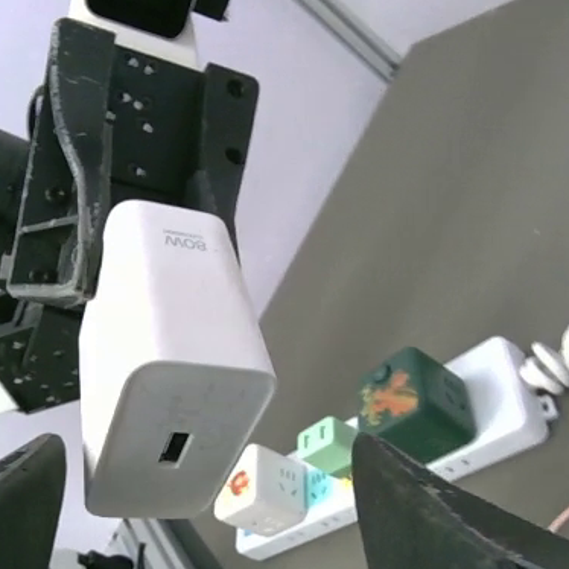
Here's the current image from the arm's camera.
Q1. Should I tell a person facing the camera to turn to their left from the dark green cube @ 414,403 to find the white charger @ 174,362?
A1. No

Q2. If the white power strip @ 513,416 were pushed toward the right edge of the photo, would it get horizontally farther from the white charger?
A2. Yes

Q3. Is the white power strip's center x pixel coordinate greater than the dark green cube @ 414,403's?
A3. Yes

